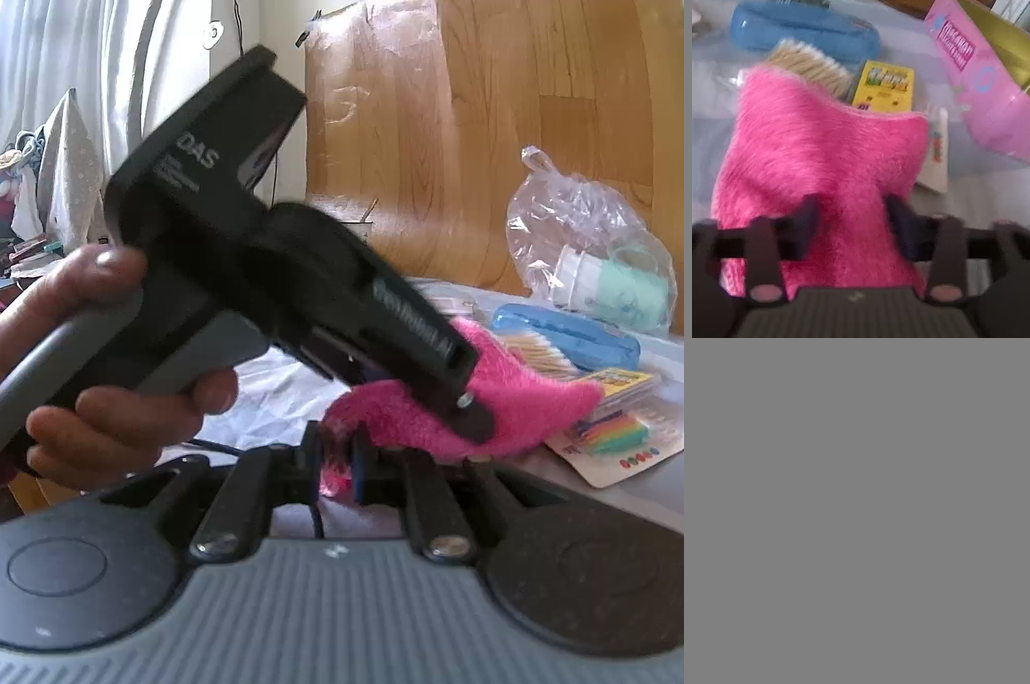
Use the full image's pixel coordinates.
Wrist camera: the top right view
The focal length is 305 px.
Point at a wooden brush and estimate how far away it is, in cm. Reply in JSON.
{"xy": [808, 65], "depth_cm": 21.7}
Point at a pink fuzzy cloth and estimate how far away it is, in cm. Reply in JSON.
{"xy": [824, 145], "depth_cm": 14.2}
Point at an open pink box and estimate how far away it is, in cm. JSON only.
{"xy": [1029, 112], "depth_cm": 24.7}
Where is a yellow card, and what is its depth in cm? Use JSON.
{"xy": [884, 88], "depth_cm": 24.1}
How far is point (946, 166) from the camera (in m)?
0.233
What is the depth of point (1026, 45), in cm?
51.7
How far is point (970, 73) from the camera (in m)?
0.312
